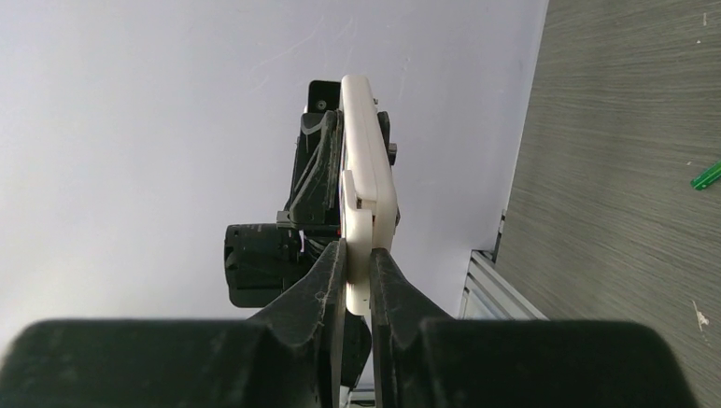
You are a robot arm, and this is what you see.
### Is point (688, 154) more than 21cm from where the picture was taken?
yes

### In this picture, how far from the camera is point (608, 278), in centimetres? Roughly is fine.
It's 41cm away.

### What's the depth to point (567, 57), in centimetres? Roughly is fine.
Roughly 50cm from the viewpoint.

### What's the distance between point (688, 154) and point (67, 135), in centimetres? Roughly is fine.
It's about 73cm.

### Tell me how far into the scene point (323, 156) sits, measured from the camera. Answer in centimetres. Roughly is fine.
About 22cm from the camera.

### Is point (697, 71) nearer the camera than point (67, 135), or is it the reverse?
It looks like point (697, 71) is nearer.

